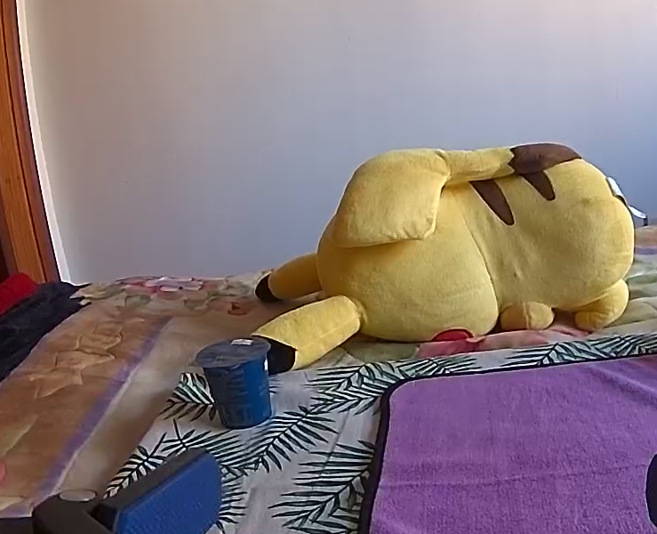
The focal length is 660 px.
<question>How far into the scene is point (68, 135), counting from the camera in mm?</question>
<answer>1915</answer>
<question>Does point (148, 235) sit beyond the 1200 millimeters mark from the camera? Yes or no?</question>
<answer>yes</answer>
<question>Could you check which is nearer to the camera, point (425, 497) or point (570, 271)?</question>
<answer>point (425, 497)</answer>
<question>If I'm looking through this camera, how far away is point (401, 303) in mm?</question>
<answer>747</answer>
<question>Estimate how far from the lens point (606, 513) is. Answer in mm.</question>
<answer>380</answer>
